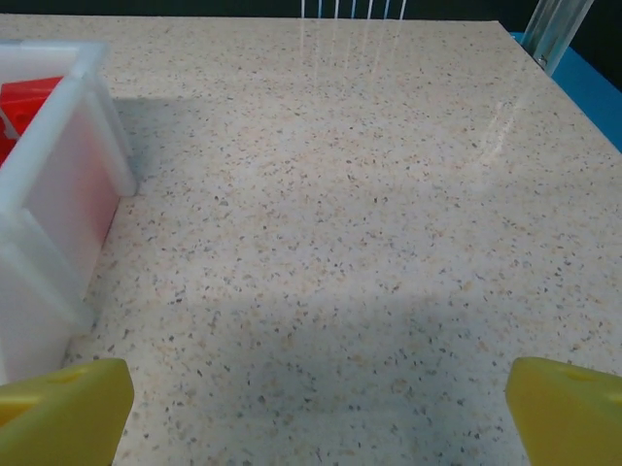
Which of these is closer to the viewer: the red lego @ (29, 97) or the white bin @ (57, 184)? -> the white bin
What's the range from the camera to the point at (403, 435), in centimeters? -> 15.6 centimeters
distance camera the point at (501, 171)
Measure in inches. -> 10.5 inches
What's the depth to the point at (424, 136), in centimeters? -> 28.8 centimeters
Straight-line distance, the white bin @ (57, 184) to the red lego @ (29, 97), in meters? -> 0.061 meters
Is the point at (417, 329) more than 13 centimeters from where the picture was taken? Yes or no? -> yes
